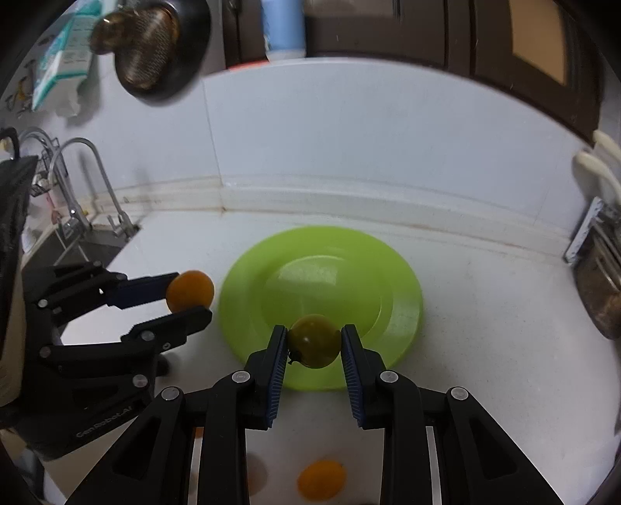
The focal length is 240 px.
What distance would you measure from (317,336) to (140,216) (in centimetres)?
53.4

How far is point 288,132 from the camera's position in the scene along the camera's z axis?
1.007ft

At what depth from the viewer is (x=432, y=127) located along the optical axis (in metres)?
0.256

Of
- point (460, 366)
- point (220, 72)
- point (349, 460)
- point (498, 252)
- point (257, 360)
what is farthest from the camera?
point (498, 252)

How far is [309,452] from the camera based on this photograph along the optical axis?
0.151 m

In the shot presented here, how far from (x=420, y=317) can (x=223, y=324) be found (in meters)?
0.196

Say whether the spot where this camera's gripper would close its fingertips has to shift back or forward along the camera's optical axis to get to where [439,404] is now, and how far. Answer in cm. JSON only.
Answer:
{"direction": "back", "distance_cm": 6.7}

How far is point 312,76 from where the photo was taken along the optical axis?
24.1 centimetres

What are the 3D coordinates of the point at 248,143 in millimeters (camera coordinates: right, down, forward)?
(-103, -193, 329)

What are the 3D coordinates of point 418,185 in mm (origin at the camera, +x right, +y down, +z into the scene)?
(158, -124, 324)

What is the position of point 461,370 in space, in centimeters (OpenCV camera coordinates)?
(14.9, 10.4, 19.1)

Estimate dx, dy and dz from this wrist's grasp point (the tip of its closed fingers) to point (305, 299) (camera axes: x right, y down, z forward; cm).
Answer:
(-1.0, -0.1, 13.0)

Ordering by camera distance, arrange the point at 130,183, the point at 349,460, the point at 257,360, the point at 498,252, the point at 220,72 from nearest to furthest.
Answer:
the point at 257,360, the point at 349,460, the point at 220,72, the point at 498,252, the point at 130,183

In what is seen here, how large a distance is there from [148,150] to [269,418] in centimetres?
51.3

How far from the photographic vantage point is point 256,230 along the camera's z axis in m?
0.363

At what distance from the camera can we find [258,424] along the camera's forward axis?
6.3 cm

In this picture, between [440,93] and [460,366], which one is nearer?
[460,366]

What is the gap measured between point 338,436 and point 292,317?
12.7 cm

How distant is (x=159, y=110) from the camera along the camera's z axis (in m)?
0.290

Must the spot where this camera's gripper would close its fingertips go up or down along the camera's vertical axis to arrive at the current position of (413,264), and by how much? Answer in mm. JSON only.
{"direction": "up", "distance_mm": 40}

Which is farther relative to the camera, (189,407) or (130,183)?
(130,183)

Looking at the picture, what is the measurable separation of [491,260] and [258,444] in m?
0.390

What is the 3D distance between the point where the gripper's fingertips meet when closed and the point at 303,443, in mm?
112

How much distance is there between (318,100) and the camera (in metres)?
0.265

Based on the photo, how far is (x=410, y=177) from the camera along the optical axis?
31.8 cm

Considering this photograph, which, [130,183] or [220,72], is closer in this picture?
[220,72]

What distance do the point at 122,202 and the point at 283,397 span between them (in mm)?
595
